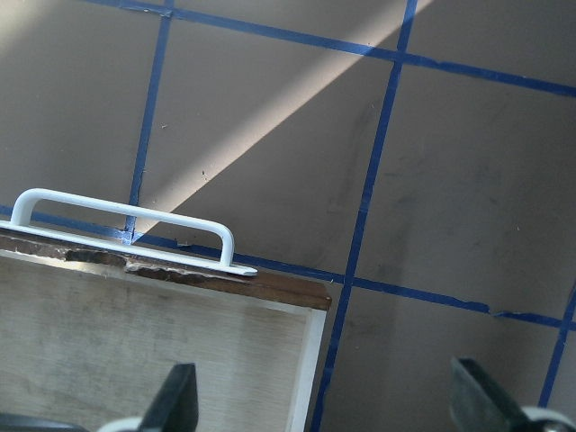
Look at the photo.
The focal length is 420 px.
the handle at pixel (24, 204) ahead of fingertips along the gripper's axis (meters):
0.148
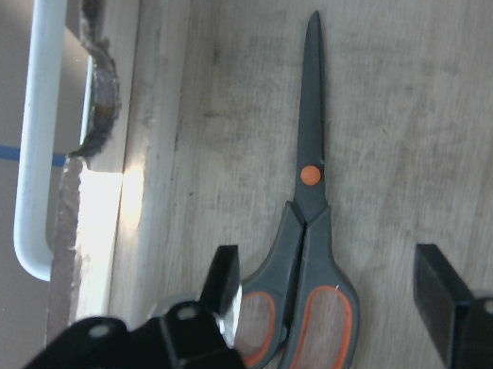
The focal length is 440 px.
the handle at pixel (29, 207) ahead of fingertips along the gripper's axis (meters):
0.032
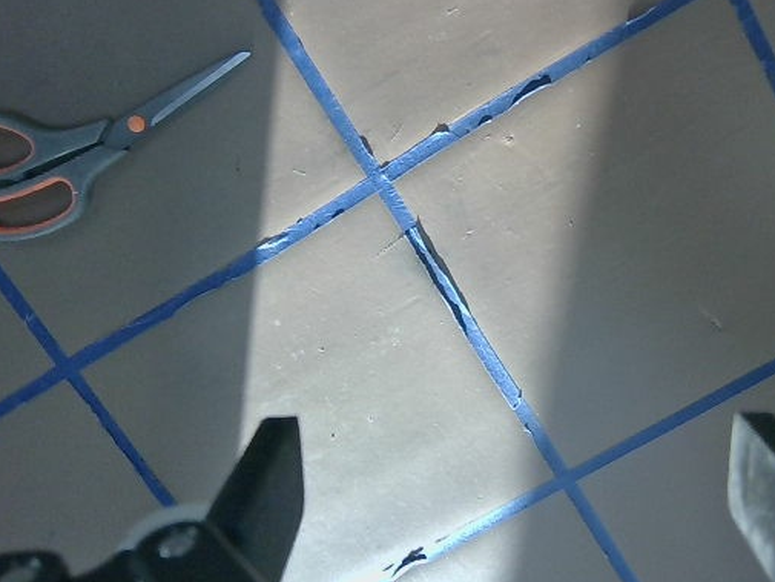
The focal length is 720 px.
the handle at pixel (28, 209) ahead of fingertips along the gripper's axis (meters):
0.276
